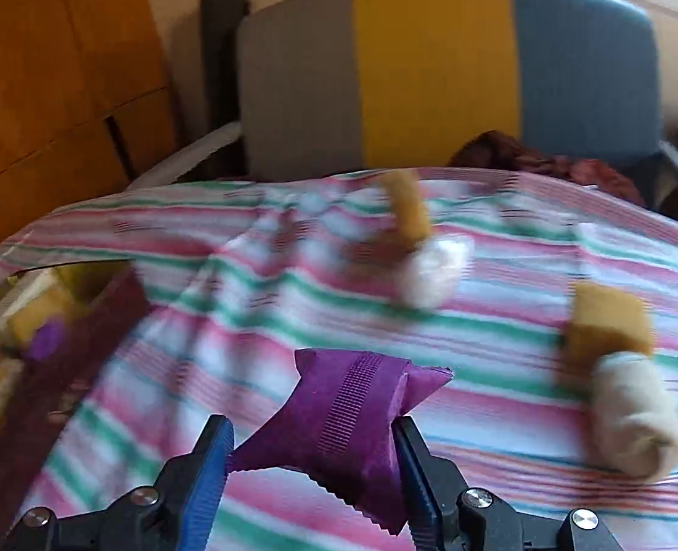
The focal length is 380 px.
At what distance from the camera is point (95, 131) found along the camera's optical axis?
1023mm

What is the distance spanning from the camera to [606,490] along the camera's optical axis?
14.2 cm

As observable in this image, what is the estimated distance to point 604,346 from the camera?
19.4cm

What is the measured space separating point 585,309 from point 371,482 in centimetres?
20.4

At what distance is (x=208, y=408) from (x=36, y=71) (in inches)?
48.24

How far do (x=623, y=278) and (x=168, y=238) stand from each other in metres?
0.48

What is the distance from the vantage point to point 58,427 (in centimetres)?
20.3

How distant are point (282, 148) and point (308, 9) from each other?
406 millimetres

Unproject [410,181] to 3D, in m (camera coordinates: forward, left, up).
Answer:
(0.312, -0.061, 0.080)

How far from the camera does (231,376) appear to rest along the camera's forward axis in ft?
0.77

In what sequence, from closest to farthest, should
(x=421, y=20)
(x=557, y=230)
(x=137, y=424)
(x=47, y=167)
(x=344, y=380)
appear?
(x=344, y=380), (x=137, y=424), (x=557, y=230), (x=421, y=20), (x=47, y=167)

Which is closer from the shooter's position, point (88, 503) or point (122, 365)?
point (88, 503)

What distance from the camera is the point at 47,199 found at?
89.2cm

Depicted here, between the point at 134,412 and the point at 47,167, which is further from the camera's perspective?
the point at 47,167

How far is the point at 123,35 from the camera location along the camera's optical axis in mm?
1023

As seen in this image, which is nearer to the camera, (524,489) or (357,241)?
(524,489)

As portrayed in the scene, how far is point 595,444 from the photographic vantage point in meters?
0.17

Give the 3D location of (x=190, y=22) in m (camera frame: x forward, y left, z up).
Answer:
(1.112, 0.520, 0.974)

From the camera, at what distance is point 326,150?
3.137 feet

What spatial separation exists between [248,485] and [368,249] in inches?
8.93

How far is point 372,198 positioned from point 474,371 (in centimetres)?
23.2

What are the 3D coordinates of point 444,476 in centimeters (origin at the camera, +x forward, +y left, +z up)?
(7.7, -2.5, -4.6)

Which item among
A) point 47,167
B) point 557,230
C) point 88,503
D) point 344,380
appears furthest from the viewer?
point 47,167
